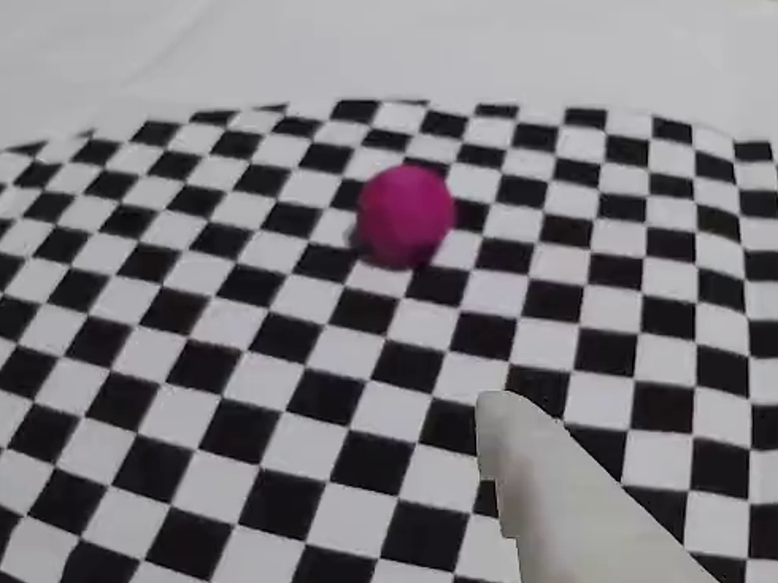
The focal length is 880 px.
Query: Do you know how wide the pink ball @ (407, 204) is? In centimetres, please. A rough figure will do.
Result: It measures about 3 cm.
